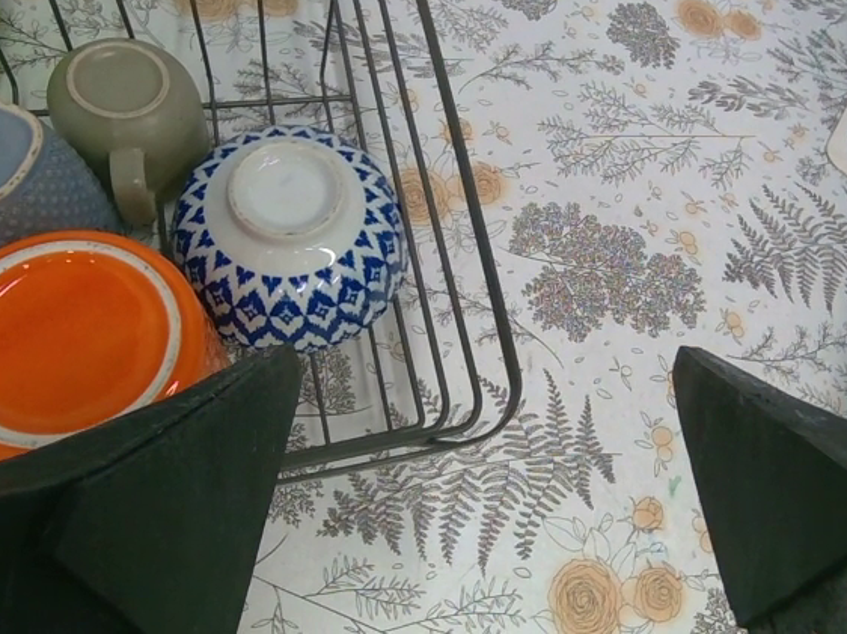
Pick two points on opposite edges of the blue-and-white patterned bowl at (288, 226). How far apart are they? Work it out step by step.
Physical size ~ 9.9 cm
Edge pixels: (175, 239), (401, 239)
Size in pixels = 401 - 175 = 226 px
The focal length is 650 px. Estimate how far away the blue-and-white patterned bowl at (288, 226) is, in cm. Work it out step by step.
Distance = focal length * physical size / size in pixels = 650 * 9.9 / 226 = 28.5 cm
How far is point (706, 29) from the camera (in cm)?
50.4
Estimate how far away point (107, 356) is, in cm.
21.1
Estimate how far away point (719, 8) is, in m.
0.52
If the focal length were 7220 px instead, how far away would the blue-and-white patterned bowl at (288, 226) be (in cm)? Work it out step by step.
Distance = focal length * physical size / size in pixels = 7220 * 9.9 / 226 = 316.3 cm
